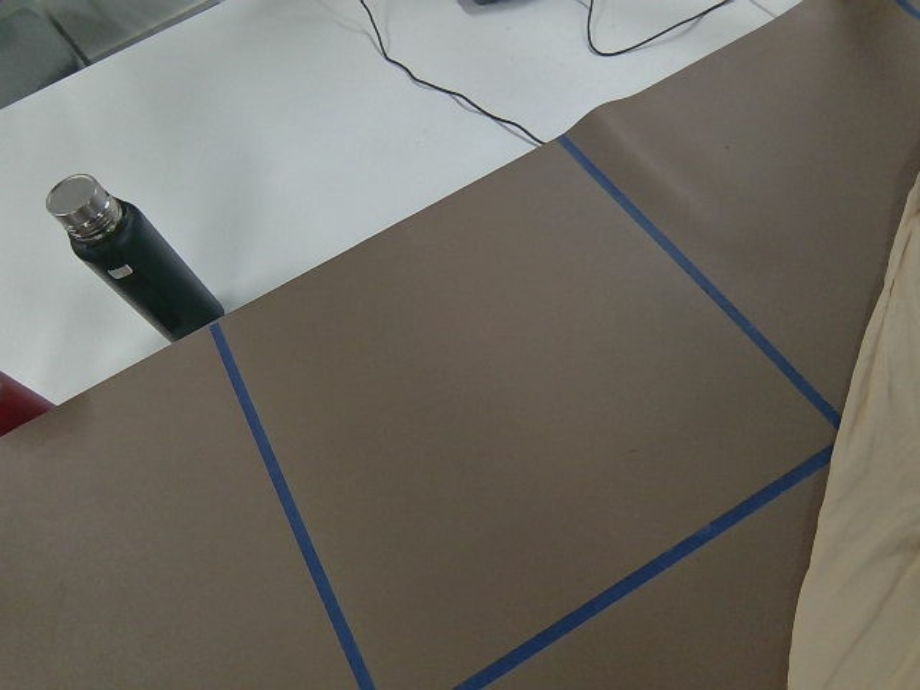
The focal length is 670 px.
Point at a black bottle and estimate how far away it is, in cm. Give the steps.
Pixel: (137, 272)
Edge pixels: (104, 281), (159, 232)
Size in the image = sqrt((159 - 104)**2 + (281 - 232)**2) = 74 px
Actual size ~ 6.9 cm
Distance from the camera = focal length * actual size / size in the image = 670 * 6.9 / 74 = 62.5 cm
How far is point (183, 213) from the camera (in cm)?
87.8
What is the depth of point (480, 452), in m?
0.547
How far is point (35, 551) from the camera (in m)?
0.565
